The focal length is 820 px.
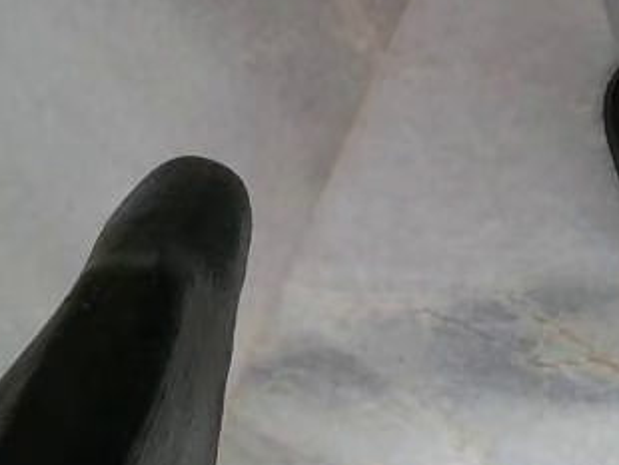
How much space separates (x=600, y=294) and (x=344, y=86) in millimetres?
210

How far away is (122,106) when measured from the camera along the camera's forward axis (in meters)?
0.55

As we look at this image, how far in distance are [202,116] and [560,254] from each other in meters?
0.25

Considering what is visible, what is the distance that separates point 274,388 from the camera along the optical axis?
0.57m

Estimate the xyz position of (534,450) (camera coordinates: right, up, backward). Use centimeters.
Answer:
(14.9, -14.4, -52.7)

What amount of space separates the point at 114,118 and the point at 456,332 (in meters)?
0.27

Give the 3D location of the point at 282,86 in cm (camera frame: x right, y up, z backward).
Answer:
(-1.7, 9.6, -51.7)

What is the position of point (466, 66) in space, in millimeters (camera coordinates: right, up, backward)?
(98, 104, -484)

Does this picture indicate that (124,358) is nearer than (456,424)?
Yes

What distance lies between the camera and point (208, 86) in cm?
53.1

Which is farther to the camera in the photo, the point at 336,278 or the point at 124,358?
the point at 336,278

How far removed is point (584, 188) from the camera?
48.2 centimetres

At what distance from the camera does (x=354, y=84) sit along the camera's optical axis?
1.656 ft

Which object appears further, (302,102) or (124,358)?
(302,102)

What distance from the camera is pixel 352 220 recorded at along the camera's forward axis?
1.725ft

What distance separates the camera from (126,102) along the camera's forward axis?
0.55 metres

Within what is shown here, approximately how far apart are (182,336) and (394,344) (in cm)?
47.7

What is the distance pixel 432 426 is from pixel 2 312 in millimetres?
322

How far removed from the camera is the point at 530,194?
491 millimetres

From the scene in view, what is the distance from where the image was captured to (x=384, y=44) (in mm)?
494

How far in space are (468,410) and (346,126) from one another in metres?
0.20
